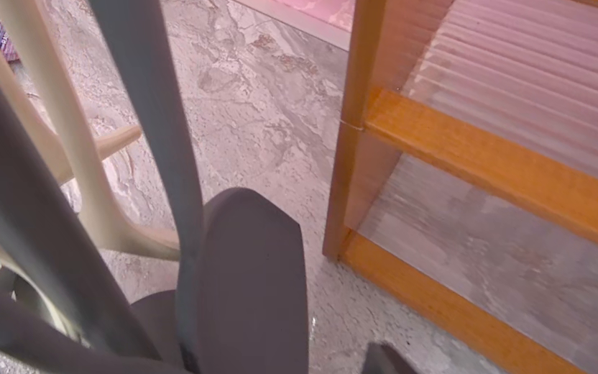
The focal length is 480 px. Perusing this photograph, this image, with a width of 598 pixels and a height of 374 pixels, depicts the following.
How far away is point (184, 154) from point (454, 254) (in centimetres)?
30.6

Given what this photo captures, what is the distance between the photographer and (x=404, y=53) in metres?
0.236

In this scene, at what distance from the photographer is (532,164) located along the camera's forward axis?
0.217m

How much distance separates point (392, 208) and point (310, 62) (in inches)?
5.85

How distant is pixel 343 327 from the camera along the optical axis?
346mm

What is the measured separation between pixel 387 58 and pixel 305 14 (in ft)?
1.059

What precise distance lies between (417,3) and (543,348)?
0.204m

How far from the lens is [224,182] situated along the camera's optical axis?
390mm

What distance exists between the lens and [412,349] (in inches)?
13.56

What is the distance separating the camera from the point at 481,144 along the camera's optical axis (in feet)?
0.723

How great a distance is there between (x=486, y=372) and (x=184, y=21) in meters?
0.364

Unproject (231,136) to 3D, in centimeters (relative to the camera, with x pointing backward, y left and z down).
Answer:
(-41.3, 6.0, -4.1)

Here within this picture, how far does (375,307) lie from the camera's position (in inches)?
13.94

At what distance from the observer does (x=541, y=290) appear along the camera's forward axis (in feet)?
1.206

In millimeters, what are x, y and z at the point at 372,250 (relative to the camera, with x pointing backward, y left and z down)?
(-346, -42, 35)

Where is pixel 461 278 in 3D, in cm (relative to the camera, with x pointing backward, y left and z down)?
(-36.7, -9.8, 5.1)

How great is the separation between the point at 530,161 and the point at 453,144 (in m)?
0.027

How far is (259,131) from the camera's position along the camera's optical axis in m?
0.417
